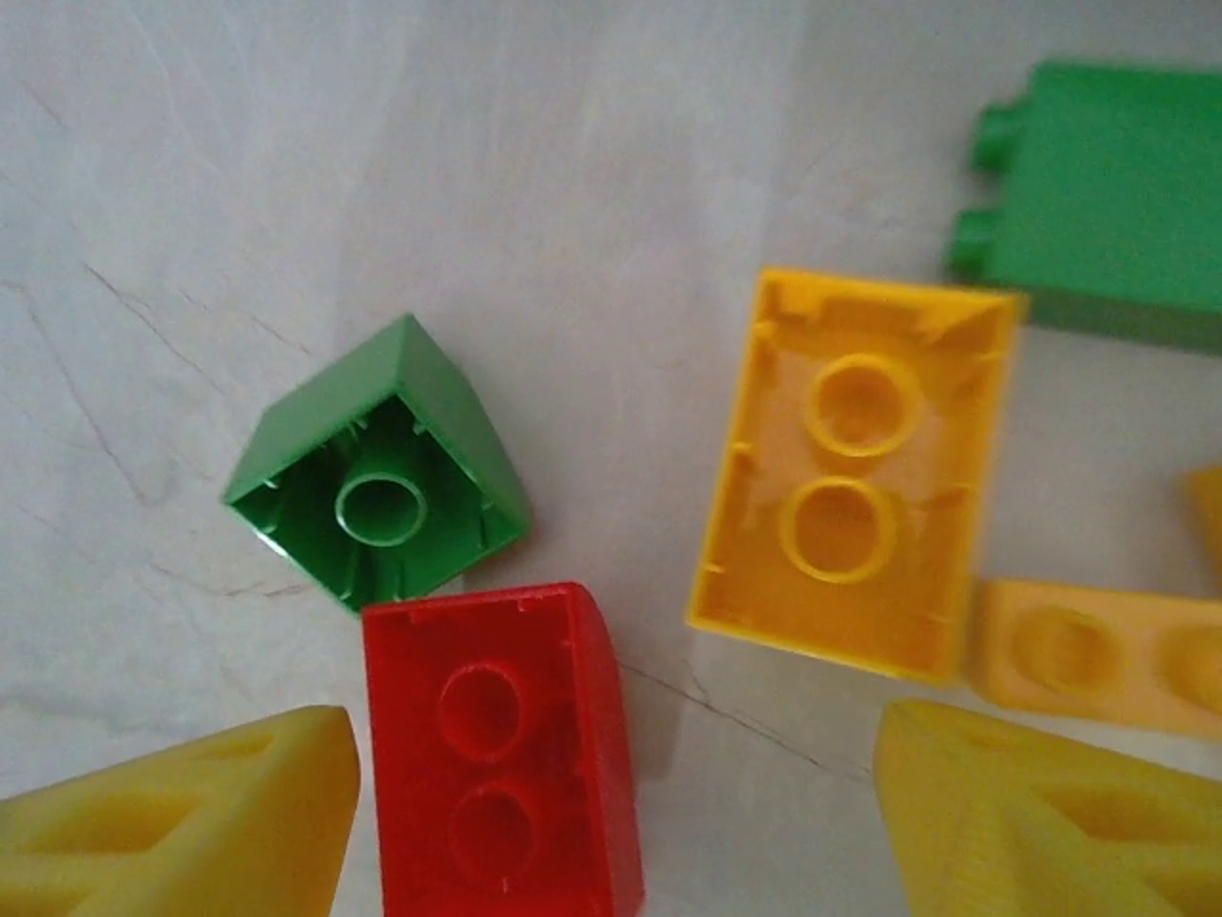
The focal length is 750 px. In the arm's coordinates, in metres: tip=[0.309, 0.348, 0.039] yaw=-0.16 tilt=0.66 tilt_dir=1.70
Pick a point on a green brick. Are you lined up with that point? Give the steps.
Green brick: pixel (384, 469)
Spot straight below the gripper: (632, 727)
Error right in the picture ~ -0.033 m
Error up in the picture ~ 0.036 m
Picture right, in the arm's axes = (cos(yaw), sin(yaw)) = (cos(-0.16), sin(-0.16)) = (0.987, -0.159)
Picture up, in the arm's axes = (-sin(yaw), cos(yaw)) = (0.159, 0.987)
Move = error right * picture right + error up * picture up = -0.033 * (0.987, -0.159) + 0.036 * (0.159, 0.987) = (-0.027, 0.041) m
Goal = tip + move = (0.309, 0.348) + (-0.027, 0.041) = (0.282, 0.389) m
Length of the move = sqrt((-0.027)**2 + 0.041**2) = 0.049 m
Lined up (within 0.02 m)? 0.049 >= 0.02, so no
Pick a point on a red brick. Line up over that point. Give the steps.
Red brick: pixel (501, 747)
Spot straight below the gripper: (632, 727)
Error right in the picture ~ -0.016 m
Error up in the picture ~ -0.002 m
Picture right, in the arm's axes = (cos(yaw), sin(yaw)) = (cos(-0.16), sin(-0.16)) = (0.987, -0.159)
Picture up, in the arm's axes = (-sin(yaw), cos(yaw)) = (0.159, 0.987)
Move = error right * picture right + error up * picture up = -0.016 * (0.987, -0.159) + (-0.002) * (0.159, 0.987) = (-0.016, 0.001) m
Goal = tip + move = (0.309, 0.348) + (-0.016, 0.001) = (0.293, 0.349) m
Length of the move = sqrt((-0.016)**2 + 0.001**2) = 0.016 m
Lined up before moving (within 0.02 m)? 0.016 < 0.02, so yes
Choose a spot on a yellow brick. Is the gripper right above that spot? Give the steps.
Yellow brick: pixel (860, 497)
Spot straight below the gripper: (632, 727)
Error right in the picture ~ 0.031 m
Error up in the picture ~ 0.030 m
Picture right, in the arm's axes = (cos(yaw), sin(yaw)) = (cos(-0.16), sin(-0.16)) = (0.987, -0.159)
Picture up, in the arm's axes = (-sin(yaw), cos(yaw)) = (0.159, 0.987)
Move = error right * picture right + error up * picture up = 0.031 * (0.987, -0.159) + 0.030 * (0.159, 0.987) = (0.035, 0.025) m
Goal = tip + move = (0.309, 0.348) + (0.035, 0.025) = (0.344, 0.373) m
Length of the move = sqrt(0.035**2 + 0.025**2) = 0.043 m
Lined up (within 0.02 m)? 0.043 >= 0.02, so no
